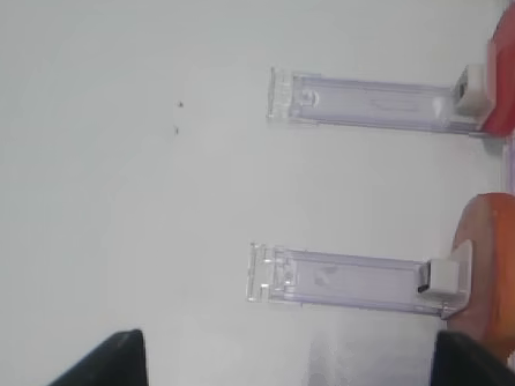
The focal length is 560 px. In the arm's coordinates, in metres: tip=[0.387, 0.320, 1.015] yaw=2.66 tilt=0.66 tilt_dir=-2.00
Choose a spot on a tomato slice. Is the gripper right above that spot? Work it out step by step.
Tomato slice: at (509, 67)
Spot straight below the gripper: (303, 374)
Error right in the picture ≈ 0.126 m
Error up in the picture ≈ 0.173 m
Picture right, in the arm's axes = (cos(yaw), sin(yaw)) = (cos(2.66), sin(2.66)) = (-0.886, 0.463)
Picture up, in the arm's axes = (-sin(yaw), cos(yaw)) = (-0.463, -0.886)
Move = error right * picture right + error up * picture up = 0.126 * (-0.886, 0.463) + 0.173 * (-0.463, -0.886) = (-0.192, -0.095) m
New position = tip + move = (0.387, 0.320) + (-0.192, -0.095) = (0.195, 0.225) m
Length of the move = sqrt((-0.192)^2 + (-0.095)^2) = 0.214 m
Lined up (within 0.02 m)? 0.214 >= 0.02, so no
